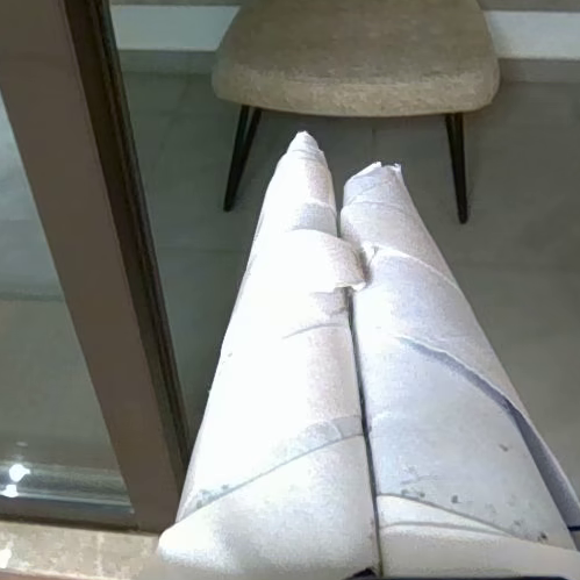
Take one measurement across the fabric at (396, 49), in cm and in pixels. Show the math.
Actual span: about 63.1 cm
Opposite edges: (220, 48), (494, 50)
Apparent span = sqrt((494 - 220)^2 + (50 - 48)^2) = 274 px
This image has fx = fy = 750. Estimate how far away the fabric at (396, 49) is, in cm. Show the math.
Distance from the camera = focal length * actual span / apparent span = 750 * 63.1 / 274 = 172.7 cm
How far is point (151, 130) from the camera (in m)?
2.244
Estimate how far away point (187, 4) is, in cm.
236.2
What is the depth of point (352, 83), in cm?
165.3
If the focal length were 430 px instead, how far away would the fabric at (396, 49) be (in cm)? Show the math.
Distance from the camera = focal length * actual span / apparent span = 430 * 63.1 / 274 = 99.0 cm
